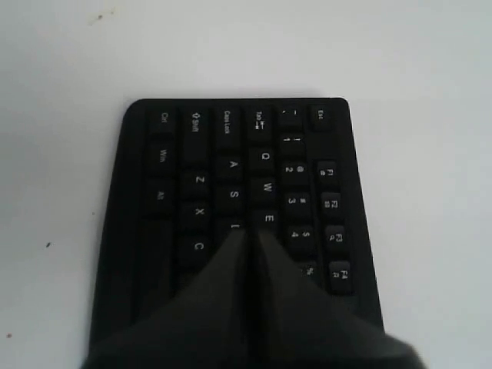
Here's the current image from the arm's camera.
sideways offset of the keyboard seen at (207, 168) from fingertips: left by 0.9 inches
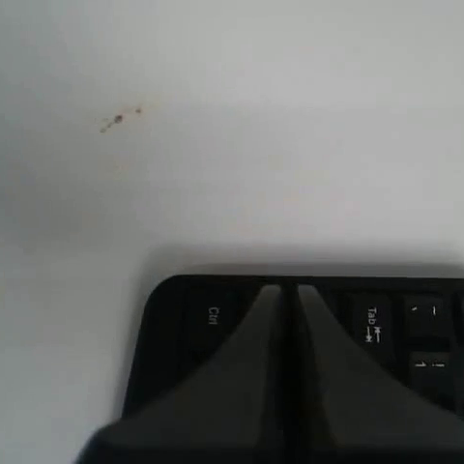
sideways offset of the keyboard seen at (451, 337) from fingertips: right by 2.3 inches
